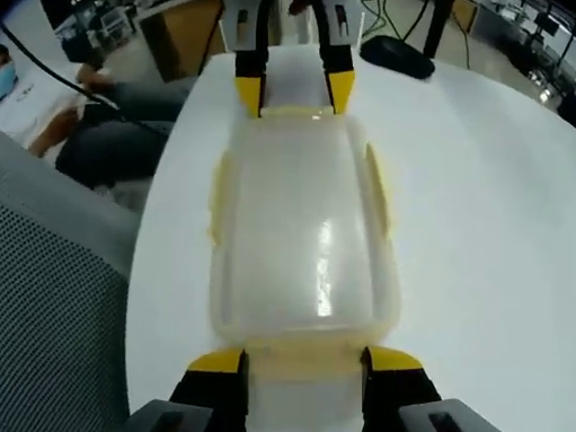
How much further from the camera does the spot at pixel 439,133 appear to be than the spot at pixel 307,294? I'd say 0.063 m.
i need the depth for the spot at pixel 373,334 0.119 m or so.
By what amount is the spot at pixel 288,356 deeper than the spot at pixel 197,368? By about 0.035 m.
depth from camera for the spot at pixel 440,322 Estimated at 0.121 m.
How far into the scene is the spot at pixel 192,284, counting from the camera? Around 0.147 m.
